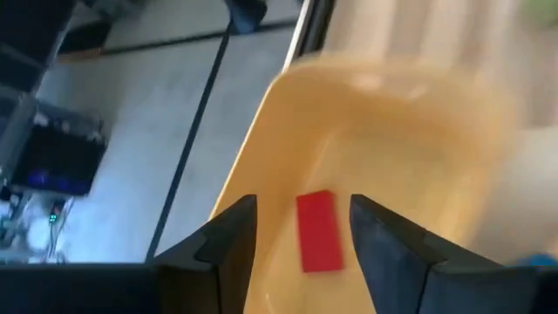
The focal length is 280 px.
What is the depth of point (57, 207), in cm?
248.3
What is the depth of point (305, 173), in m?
0.245
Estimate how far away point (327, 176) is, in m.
0.239
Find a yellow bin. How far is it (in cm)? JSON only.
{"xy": [390, 132], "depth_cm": 21.9}
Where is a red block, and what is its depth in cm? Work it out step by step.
Location: (318, 228)
Edge pixels: (313, 193), (323, 270)
Apparent size = √((323 - 313)² + (270 - 193)²) = 78 px
Real size ≈ 5.8 cm
Depth = focal length · real size / apparent size = 280 · 5.8 / 78 = 20.8 cm
